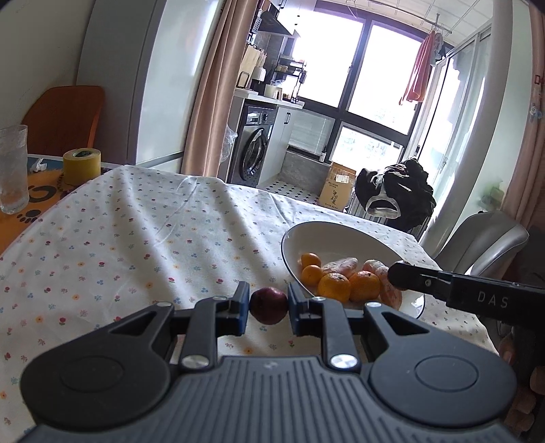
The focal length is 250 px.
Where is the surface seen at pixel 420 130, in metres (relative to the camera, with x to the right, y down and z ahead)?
(1.541, -0.986, 2.116)

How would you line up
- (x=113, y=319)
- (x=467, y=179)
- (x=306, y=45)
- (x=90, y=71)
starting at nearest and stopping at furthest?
(x=113, y=319)
(x=90, y=71)
(x=467, y=179)
(x=306, y=45)

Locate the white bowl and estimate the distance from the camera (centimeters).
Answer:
[340,234], 38.4 centimeters

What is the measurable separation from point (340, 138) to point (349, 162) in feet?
0.957

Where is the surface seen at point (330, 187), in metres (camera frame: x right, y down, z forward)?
(0.613, -0.397, 2.462)

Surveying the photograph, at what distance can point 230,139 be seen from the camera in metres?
1.442

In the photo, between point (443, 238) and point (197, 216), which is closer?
point (197, 216)

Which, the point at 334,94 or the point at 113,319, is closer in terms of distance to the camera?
the point at 113,319

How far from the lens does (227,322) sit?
0.096m

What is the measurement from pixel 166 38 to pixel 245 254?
88.0cm

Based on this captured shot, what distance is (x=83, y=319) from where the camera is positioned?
6.69 inches

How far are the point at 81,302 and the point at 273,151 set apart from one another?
2340 mm

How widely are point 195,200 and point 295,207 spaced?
0.643 feet

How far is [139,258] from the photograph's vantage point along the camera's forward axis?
10.08 inches

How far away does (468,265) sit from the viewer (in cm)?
89.9

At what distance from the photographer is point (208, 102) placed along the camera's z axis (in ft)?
3.528

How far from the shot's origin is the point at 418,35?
177.8cm

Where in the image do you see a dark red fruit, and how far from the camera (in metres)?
[268, 305], 0.124 metres

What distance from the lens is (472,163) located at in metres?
0.948
